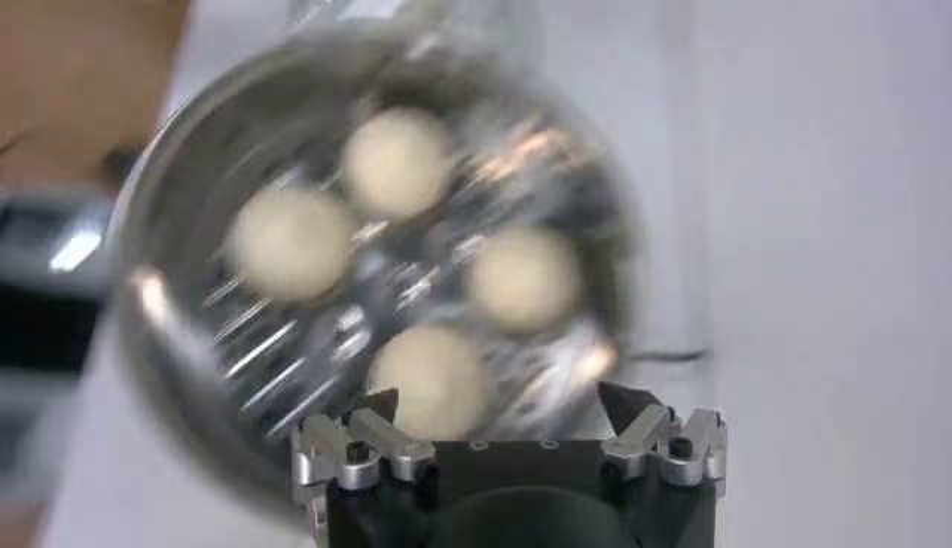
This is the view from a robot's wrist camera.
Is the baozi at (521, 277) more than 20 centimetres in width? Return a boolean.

False

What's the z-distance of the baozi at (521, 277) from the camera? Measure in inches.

That's 12.7 inches.

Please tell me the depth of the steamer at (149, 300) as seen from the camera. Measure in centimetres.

Somewhere near 27.3 centimetres.

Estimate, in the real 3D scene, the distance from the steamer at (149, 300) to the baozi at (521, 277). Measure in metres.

Straight line: 0.219 metres.

